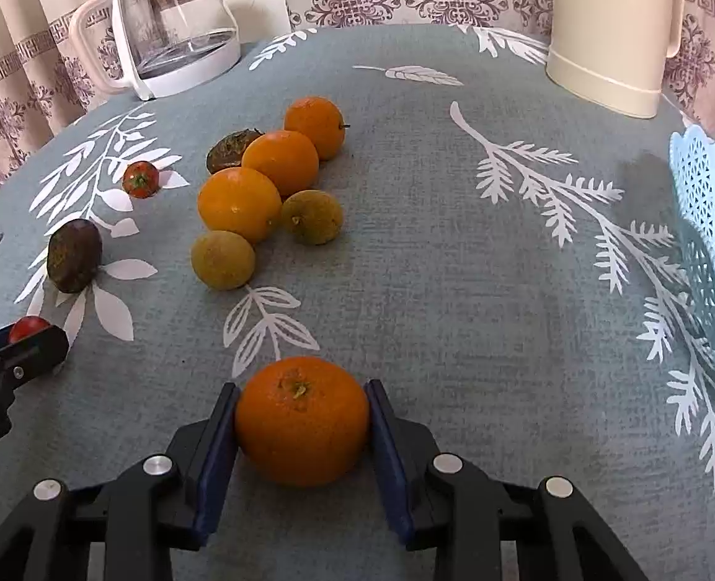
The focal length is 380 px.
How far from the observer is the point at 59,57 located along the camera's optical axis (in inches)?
19.37

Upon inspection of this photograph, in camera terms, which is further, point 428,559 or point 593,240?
point 593,240

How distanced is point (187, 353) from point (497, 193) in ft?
0.55

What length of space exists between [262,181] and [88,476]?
0.15 metres

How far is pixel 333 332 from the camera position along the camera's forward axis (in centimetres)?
14.4

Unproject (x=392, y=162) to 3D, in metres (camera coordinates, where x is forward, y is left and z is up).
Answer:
(0.212, -0.021, 0.073)

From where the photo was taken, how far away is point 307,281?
0.529 ft

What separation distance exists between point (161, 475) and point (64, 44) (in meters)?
0.81

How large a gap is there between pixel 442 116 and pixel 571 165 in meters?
0.09

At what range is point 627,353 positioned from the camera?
0.403 ft

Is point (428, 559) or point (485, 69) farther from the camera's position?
point (485, 69)

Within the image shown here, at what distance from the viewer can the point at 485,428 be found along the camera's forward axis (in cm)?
11.4

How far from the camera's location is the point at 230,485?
0.11 metres

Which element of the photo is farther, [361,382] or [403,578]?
[361,382]

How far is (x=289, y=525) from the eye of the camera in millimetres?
99

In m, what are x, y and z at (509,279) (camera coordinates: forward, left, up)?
(0.151, -0.064, 0.005)

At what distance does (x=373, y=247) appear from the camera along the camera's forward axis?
17.1 centimetres

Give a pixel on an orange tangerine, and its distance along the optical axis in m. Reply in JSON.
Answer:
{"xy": [302, 418], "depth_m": 0.092}
